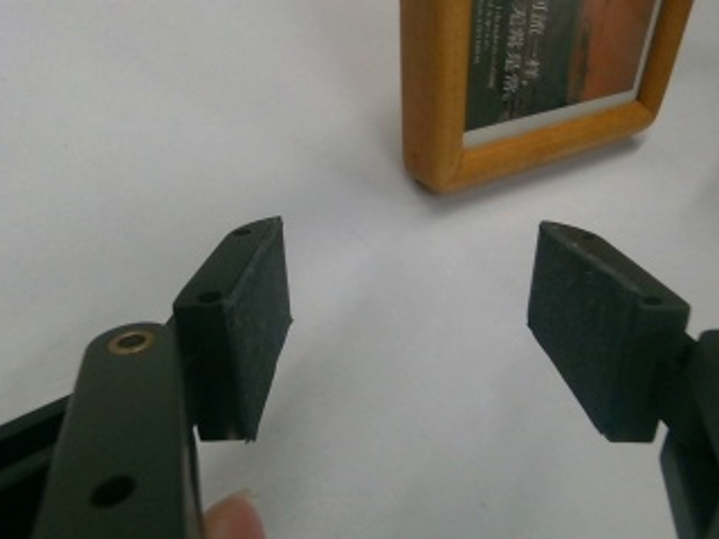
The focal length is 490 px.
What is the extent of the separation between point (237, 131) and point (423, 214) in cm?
7.6

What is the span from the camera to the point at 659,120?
22.7cm

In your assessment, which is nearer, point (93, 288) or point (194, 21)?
point (93, 288)

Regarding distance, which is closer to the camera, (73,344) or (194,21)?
(73,344)

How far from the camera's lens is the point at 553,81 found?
0.567 ft

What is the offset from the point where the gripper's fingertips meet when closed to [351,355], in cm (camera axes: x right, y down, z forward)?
(-1.1, 3.0, 3.5)

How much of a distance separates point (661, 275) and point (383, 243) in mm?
105

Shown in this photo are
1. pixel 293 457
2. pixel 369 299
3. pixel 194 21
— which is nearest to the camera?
pixel 293 457

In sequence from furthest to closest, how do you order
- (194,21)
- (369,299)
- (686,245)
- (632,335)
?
(194,21)
(686,245)
(369,299)
(632,335)

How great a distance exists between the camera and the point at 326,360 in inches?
5.54

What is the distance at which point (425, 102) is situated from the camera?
15.1 centimetres

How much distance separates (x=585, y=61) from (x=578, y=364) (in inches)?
5.34

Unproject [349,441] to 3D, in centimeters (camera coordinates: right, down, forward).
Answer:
(-0.3, 4.6, 12.9)

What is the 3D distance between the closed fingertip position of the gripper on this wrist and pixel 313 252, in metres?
0.058

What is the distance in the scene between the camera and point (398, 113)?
0.202m

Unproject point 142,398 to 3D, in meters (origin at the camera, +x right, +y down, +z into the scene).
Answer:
(-0.027, 0.016, 0.062)

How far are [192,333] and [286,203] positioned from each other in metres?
0.097

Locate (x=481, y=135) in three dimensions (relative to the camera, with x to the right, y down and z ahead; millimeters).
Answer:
(43, -47, 168)

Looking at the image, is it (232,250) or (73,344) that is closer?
(232,250)

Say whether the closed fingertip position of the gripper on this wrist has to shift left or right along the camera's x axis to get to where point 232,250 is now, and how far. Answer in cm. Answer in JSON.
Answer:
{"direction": "left", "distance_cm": 3.3}

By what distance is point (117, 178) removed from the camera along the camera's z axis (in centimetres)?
16.4

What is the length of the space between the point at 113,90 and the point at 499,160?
0.476 ft

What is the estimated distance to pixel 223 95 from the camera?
19.2 centimetres

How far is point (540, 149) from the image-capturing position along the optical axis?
17.9 cm

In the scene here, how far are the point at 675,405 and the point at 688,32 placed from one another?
298 mm

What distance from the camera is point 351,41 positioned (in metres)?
0.223

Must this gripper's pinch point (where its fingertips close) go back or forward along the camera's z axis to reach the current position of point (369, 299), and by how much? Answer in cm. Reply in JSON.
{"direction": "forward", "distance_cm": 4.6}
